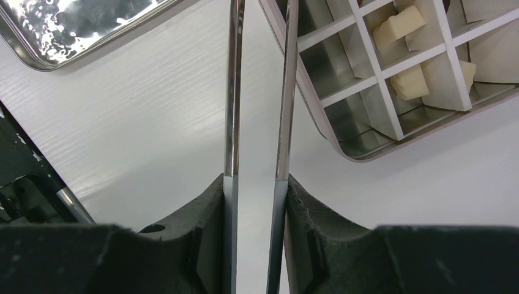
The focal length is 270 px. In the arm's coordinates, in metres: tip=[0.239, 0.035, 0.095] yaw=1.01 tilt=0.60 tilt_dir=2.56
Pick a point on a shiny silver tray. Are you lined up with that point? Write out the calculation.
Shiny silver tray: pixel (52, 30)
Where the gripper would land if lowered vertically: (254, 138)
Offset right in the picture ≈ -0.160 m
Offset up in the picture ≈ 0.088 m
Picture right, in the arm's axes = (cos(yaw), sin(yaw)) = (cos(1.01), sin(1.01)) = (0.532, 0.847)
Picture up, in the arm's axes = (-sin(yaw), cos(yaw)) = (-0.847, 0.532)
Move = offset right × picture right + offset up × picture up = -0.160 × (0.532, 0.847) + 0.088 × (-0.847, 0.532) = (-0.160, -0.089) m
Goal = tip + move = (0.239, 0.035) + (-0.160, -0.089) = (0.079, -0.054) m
Length of the move = √((-0.160)² + (-0.089)²) = 0.183 m
Lined up (within 0.02 m)? 0.183 ≥ 0.02, so no
